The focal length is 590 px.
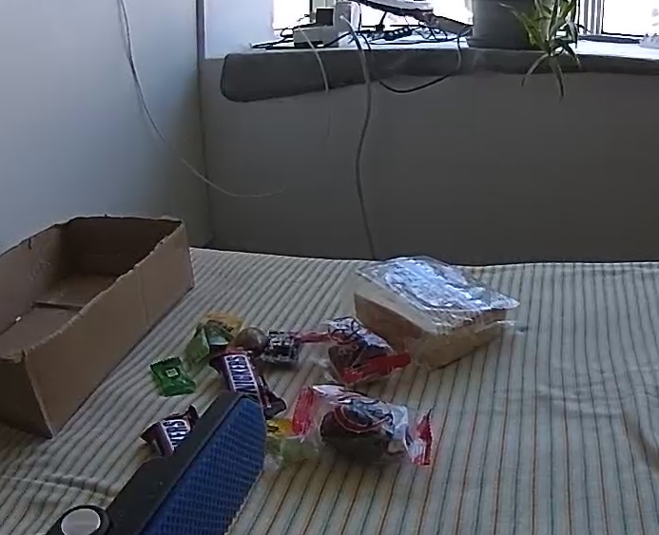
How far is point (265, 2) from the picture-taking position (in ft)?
3.64

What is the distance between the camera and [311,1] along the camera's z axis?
1.51 metres

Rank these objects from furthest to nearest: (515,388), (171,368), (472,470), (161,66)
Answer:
(161,66)
(171,368)
(515,388)
(472,470)

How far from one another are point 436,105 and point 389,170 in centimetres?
12.4

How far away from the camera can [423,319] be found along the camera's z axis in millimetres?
406

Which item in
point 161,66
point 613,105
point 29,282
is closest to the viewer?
point 29,282

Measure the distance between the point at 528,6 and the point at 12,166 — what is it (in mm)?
729

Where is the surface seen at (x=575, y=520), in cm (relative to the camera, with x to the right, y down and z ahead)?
(11.6, 13.2, 25.6)

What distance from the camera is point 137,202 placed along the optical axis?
82.8cm

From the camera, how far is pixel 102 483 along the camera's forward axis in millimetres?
317

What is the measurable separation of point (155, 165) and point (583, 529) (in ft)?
2.56

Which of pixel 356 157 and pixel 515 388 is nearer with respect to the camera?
pixel 515 388

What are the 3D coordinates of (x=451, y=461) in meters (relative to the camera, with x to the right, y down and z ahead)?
(0.065, 0.112, 0.316)

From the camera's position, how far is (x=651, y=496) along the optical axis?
0.26 metres

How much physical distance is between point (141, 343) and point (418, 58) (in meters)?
0.57

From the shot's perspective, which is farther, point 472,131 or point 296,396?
point 472,131

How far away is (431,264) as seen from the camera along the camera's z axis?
47.3 centimetres

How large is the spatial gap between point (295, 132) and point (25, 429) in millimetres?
661

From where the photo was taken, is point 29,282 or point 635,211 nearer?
point 29,282

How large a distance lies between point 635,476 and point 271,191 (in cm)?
77.8

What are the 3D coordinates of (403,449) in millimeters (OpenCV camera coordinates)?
(37, 100, 308)

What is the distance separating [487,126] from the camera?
0.81m

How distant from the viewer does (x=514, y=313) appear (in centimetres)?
46.4
